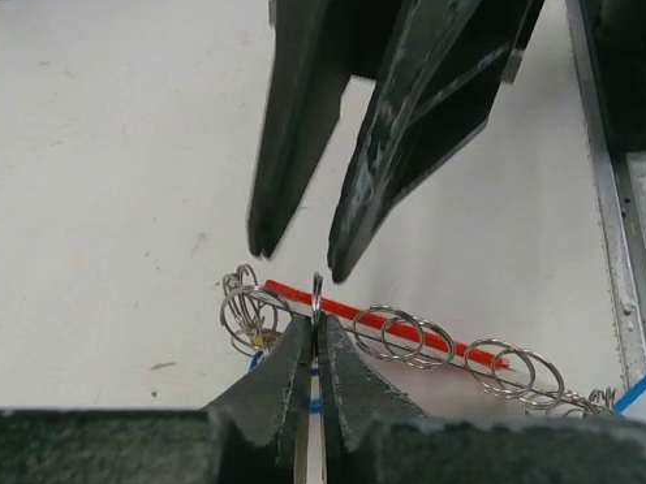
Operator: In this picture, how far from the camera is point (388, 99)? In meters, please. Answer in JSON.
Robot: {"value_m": 0.10}
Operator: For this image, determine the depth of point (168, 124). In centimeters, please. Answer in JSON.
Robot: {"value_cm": 42}
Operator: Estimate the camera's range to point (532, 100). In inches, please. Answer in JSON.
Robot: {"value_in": 13}
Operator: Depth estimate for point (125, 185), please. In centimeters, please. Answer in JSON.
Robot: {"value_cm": 39}
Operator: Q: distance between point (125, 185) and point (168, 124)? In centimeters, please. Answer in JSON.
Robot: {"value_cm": 7}
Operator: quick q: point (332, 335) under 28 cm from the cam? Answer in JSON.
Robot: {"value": true}
